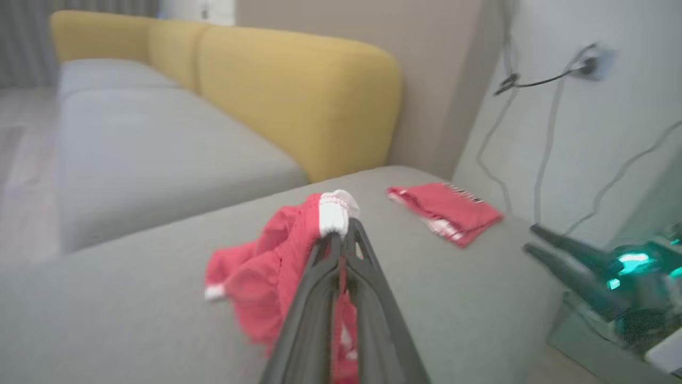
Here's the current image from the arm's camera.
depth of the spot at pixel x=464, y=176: 105.5cm
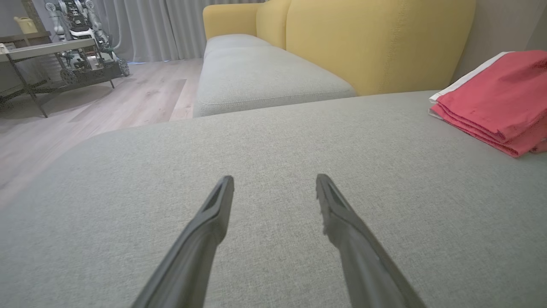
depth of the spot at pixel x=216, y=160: 30.0cm
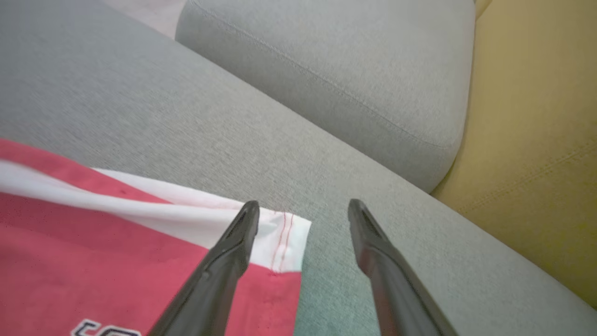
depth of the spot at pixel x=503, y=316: 22.4cm
